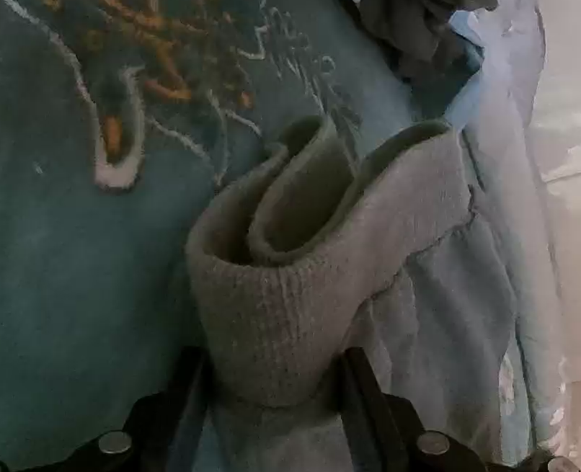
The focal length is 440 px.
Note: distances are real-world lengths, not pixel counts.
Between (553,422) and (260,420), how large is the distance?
785 millimetres

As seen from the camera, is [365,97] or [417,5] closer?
[417,5]

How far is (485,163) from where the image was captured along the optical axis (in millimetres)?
593

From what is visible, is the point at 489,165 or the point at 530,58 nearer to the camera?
the point at 489,165

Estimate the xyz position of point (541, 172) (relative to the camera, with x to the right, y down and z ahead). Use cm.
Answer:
(108.4, -27.3, 167.4)

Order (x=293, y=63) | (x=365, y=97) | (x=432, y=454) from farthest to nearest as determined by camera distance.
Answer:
(x=365, y=97) → (x=293, y=63) → (x=432, y=454)

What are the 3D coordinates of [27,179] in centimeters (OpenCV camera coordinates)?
(-6.3, -1.4, 9.2)

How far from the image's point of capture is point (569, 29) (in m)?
1.409

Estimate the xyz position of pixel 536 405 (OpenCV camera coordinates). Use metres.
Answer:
(0.438, 0.295, 0.654)

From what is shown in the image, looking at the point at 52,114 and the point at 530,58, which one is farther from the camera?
the point at 530,58

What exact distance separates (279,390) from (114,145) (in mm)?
81

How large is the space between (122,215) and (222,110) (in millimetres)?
65

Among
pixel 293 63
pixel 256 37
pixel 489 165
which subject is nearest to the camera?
pixel 256 37

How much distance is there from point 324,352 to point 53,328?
0.228 ft

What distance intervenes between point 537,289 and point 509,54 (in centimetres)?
50.3

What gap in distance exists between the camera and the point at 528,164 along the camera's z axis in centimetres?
79.3

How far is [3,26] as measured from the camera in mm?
89

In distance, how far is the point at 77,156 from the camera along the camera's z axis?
0.104 meters

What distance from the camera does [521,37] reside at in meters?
0.835

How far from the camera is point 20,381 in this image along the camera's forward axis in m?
0.081

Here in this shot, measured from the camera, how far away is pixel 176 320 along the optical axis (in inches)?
4.78

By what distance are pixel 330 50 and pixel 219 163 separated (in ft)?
0.526

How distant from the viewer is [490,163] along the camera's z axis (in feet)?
1.943
